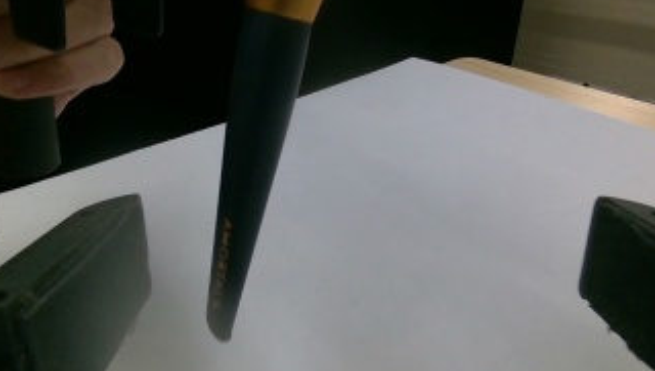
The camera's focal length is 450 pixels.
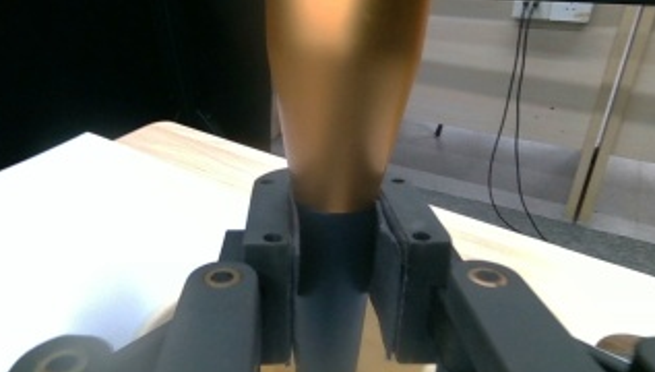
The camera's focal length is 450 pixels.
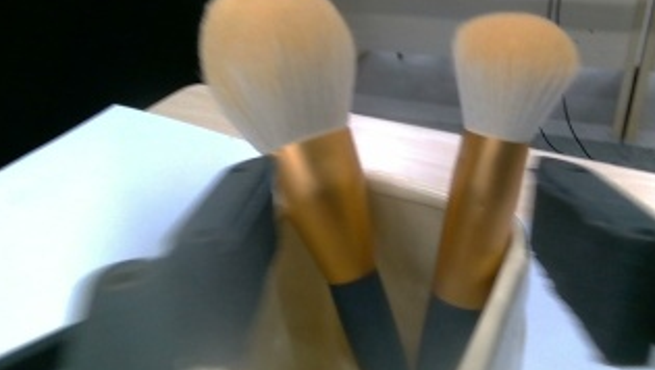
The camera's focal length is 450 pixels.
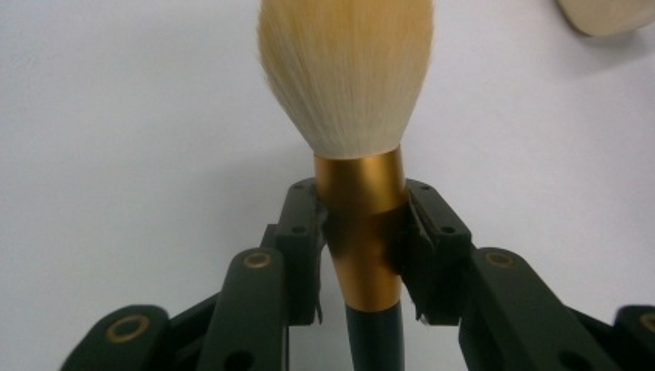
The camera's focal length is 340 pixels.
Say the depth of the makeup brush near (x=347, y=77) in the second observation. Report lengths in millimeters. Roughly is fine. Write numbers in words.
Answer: seventy-three millimetres
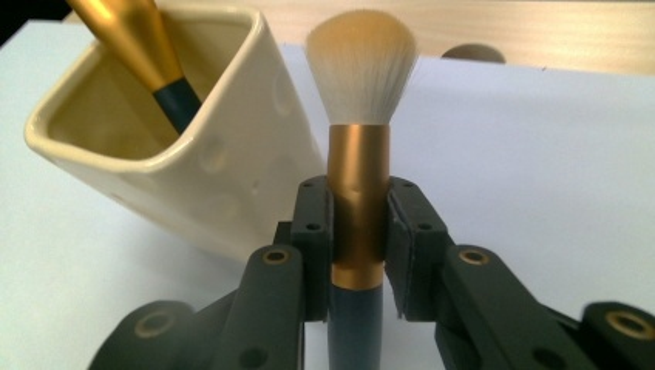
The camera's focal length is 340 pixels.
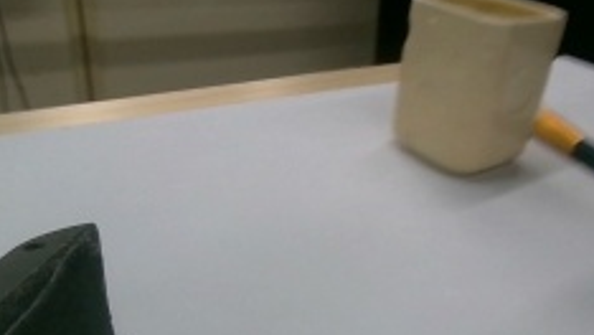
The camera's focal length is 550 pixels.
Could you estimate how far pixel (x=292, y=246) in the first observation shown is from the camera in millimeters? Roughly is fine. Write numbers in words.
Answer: three hundred one millimetres
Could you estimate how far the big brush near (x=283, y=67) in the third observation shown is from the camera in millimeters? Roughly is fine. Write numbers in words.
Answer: one hundred twenty-four millimetres
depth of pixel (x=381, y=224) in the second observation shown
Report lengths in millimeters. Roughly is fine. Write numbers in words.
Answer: eighty-eight millimetres
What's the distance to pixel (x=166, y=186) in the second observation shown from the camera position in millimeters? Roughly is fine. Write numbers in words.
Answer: three hundred ninety-six millimetres
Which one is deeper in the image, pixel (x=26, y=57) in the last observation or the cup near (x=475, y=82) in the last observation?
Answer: pixel (x=26, y=57) in the last observation
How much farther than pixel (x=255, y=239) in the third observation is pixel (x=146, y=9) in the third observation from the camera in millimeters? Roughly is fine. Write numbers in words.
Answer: one thousand two hundred fifty-nine millimetres
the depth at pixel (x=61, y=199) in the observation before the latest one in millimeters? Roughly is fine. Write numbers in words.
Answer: two hundred fifty-seven millimetres
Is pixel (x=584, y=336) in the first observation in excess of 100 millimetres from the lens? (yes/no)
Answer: yes
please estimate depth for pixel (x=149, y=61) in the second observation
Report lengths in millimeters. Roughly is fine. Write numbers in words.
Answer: one thousand four hundred fifty-five millimetres
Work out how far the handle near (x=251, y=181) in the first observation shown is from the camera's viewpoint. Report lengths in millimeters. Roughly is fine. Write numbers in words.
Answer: one hundred four millimetres
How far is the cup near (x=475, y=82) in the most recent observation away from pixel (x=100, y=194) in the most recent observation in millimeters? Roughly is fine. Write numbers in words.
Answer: two hundred forty-one millimetres
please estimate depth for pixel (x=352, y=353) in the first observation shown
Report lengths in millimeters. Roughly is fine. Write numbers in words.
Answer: two hundred twenty-seven millimetres
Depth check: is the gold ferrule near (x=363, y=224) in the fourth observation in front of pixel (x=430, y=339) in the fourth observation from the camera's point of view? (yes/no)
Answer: yes
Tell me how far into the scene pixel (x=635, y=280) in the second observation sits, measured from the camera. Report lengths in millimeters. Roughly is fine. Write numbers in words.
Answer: three hundred seventeen millimetres
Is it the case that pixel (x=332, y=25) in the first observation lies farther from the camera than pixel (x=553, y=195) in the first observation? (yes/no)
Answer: yes
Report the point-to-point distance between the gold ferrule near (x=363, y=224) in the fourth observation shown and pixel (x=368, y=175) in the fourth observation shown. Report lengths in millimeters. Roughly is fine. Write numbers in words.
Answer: thirteen millimetres
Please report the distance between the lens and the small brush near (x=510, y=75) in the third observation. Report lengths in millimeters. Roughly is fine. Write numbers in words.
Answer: one hundred one millimetres
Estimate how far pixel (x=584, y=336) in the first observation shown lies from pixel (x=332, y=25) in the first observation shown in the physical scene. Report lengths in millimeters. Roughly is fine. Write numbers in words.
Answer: one thousand one hundred twenty-seven millimetres
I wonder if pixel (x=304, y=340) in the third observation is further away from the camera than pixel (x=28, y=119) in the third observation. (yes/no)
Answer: no
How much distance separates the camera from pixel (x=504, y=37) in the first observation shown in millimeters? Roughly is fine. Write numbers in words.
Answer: one thousand two hundred ninety-six millimetres
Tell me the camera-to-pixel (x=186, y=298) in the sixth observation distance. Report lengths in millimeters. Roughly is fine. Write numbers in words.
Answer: two hundred fifty-seven millimetres
